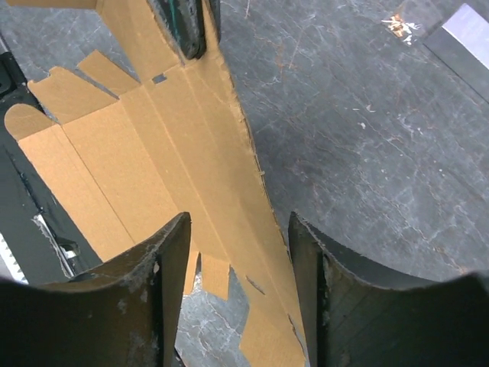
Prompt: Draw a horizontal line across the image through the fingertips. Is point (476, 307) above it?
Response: no

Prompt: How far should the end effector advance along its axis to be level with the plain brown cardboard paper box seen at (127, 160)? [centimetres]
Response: 11.7 cm

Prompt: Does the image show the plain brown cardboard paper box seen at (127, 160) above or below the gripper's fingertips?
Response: above

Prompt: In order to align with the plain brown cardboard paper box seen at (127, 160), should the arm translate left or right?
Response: left

